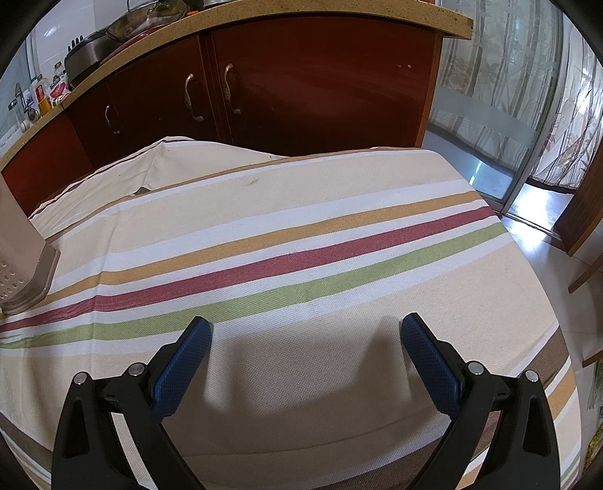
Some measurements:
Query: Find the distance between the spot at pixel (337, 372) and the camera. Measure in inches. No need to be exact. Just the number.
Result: 4
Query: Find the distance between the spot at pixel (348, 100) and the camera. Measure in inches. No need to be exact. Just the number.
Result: 12
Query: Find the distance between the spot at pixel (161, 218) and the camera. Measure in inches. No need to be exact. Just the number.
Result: 6
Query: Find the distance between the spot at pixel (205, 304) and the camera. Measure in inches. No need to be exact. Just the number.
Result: 5
